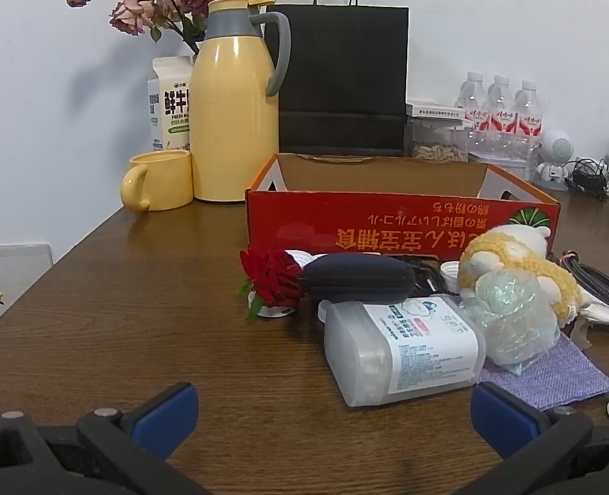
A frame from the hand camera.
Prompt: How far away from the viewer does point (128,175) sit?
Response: Roughly 55.5 centimeters

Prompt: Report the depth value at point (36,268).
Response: Roughly 95.5 centimeters

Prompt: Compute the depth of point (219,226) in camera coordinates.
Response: Roughly 54.1 centimeters

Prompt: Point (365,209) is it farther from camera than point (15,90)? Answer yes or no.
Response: No

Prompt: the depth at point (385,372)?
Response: Roughly 21.5 centimeters

